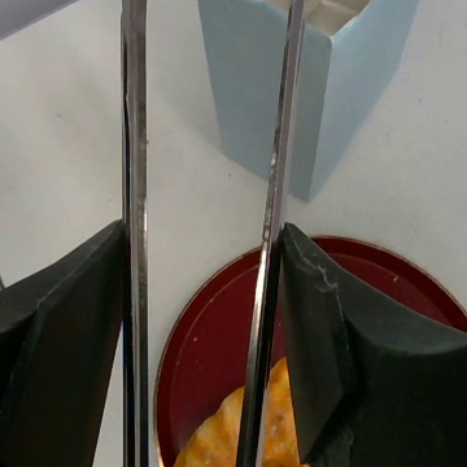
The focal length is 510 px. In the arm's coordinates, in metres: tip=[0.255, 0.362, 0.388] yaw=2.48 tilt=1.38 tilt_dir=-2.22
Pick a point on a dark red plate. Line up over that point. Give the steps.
Dark red plate: pixel (205, 352)
Going straight down, the gripper lands at: (251, 379)
Offset right in the image ~ -0.044 m
Offset up in the image ~ 0.024 m
Image right, in the arm's axes = (cos(yaw), sin(yaw)) = (cos(2.48), sin(2.48)) = (-0.789, 0.614)
Image up, in the arm's axes = (-sin(yaw), cos(yaw)) = (-0.614, -0.789)
Move = offset right * image right + offset up * image up = -0.044 * (-0.789, 0.614) + 0.024 * (-0.614, -0.789) = (0.020, -0.046) m
Target = tip + move = (0.255, 0.362) + (0.020, -0.046) = (0.275, 0.316) m
Length of the move = sqrt(0.020**2 + (-0.046)**2) = 0.050 m
Lined up before the move (within 0.02 m)? 0.050 >= 0.02, so no
